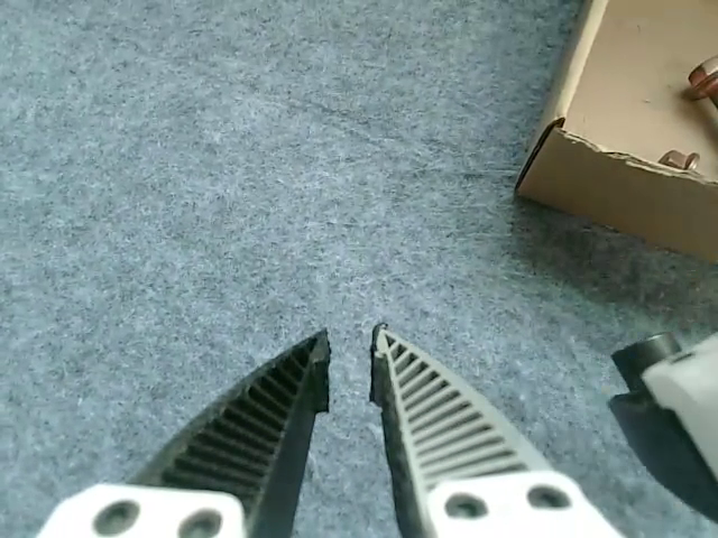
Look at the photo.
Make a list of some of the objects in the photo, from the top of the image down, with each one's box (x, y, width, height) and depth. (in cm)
cardboard box: [516, 0, 202, 261]; 21.1 cm
copper pipe fitting: [689, 56, 29, 52]; 20.4 cm
copper pipe fitting: [659, 150, 41, 21]; 19.0 cm

